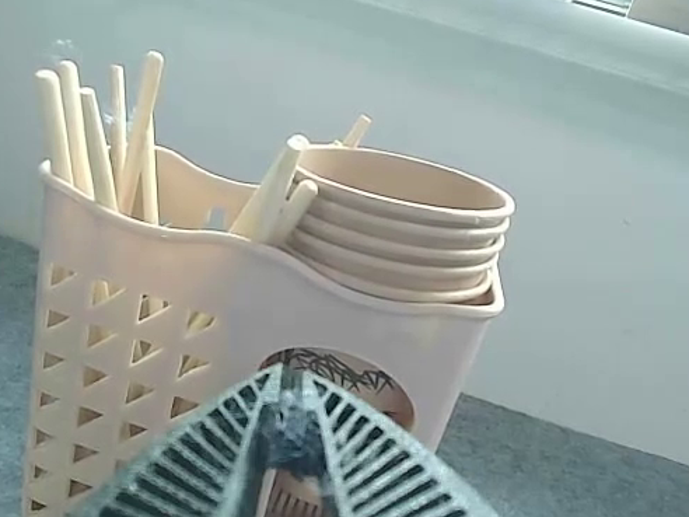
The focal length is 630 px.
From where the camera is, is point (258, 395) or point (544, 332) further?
point (544, 332)

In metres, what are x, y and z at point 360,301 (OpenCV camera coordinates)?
(0.004, 0.012, 0.176)

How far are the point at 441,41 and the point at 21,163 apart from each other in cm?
34.4

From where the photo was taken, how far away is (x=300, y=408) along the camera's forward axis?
0.117 metres

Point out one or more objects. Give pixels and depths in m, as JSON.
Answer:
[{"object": "cups", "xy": [409, 213], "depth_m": 0.168}, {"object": "basket", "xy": [151, 332], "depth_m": 0.193}]

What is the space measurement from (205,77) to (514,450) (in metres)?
0.337

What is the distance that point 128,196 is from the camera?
23.4 cm

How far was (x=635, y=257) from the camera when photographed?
429 millimetres

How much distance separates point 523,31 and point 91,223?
0.306 metres

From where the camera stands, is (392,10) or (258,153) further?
(258,153)

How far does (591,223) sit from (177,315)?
325mm

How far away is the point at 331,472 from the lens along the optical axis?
0.099 m

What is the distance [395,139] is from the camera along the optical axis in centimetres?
44.2

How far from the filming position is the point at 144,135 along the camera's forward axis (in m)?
0.233

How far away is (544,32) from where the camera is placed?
1.278 feet

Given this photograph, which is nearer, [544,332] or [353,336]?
[353,336]

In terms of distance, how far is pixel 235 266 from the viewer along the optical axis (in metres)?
0.180

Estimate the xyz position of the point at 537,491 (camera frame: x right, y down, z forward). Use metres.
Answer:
(0.115, 0.140, 0.382)
